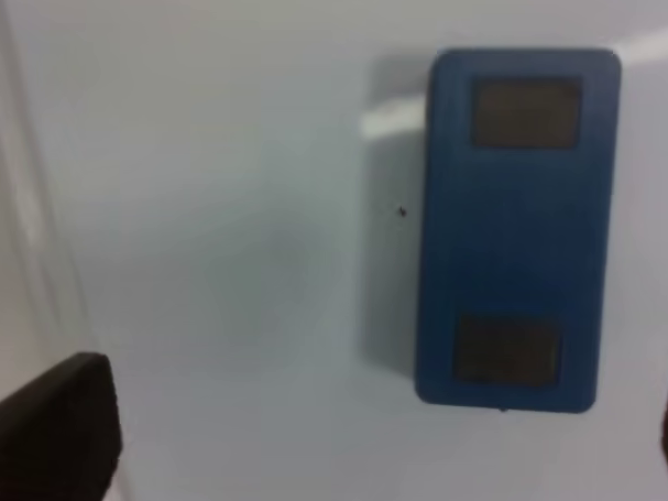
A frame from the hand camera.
The camera is separated from the surface at 298,468 by 0.224 m.
The distance from the camera to the surface at 295,367 comes out to 0.218 m.
The image puts the surface at 380,145 at a depth of 0.203 m.
The z-distance from the camera to the surface at 405,193 is 0.206 m.
From where the picture was taken, the surface at 550,448 is about 0.213 m away.
